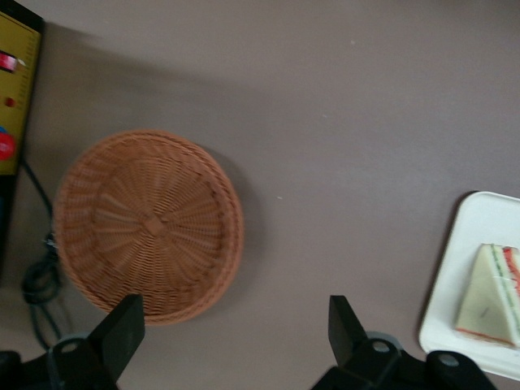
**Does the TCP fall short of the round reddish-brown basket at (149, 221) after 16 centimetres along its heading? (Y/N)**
Y

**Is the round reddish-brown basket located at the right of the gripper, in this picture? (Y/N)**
N

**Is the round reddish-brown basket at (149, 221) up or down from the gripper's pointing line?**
down

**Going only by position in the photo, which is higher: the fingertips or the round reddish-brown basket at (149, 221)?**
the round reddish-brown basket at (149, 221)

